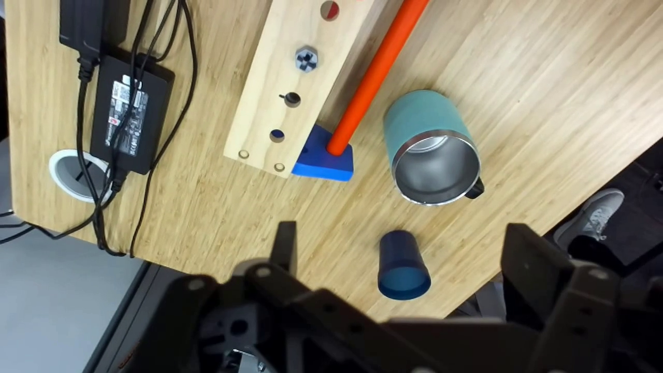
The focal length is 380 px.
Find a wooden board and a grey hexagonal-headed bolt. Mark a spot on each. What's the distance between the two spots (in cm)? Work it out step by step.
Wooden board: pixel (296, 29), depth ≈ 29.7 cm
Grey hexagonal-headed bolt: pixel (307, 53), depth ≈ 30.5 cm
Difference in the image plane ≈ 1.8 cm
Depth difference = 30.5 − 29.7 = 0.8 cm
Distance = √(difference in the image plane² + depth difference²) = √(1.8² + 0.8²) = 2.0 cm
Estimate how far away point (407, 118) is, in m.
0.400
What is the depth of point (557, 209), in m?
0.551
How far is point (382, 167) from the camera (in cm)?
51.5
